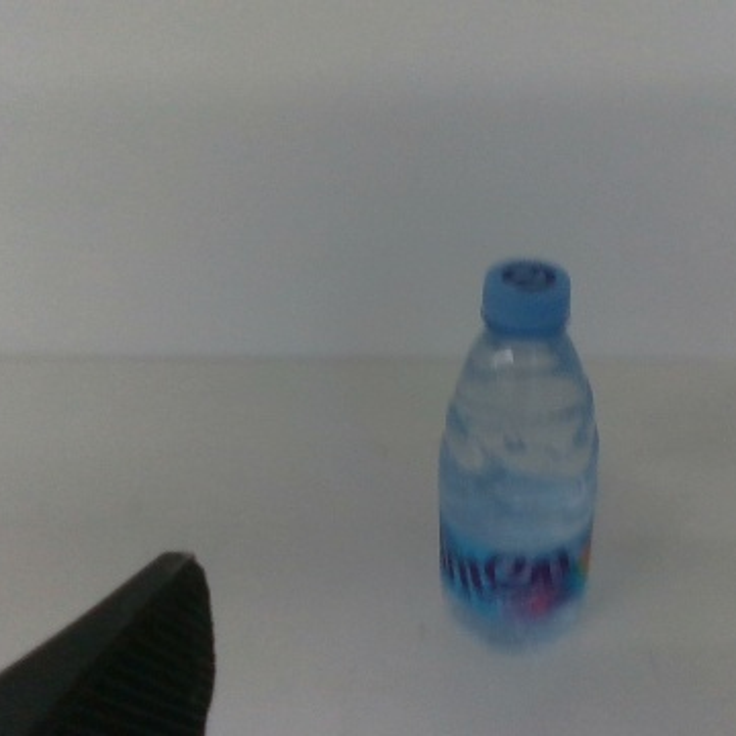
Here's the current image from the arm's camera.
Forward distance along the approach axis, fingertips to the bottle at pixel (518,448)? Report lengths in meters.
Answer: 0.228 meters or so.
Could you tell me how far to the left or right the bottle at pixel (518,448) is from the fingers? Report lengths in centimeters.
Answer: 2.3 centimeters to the right to line up with the bottle at pixel (518,448).
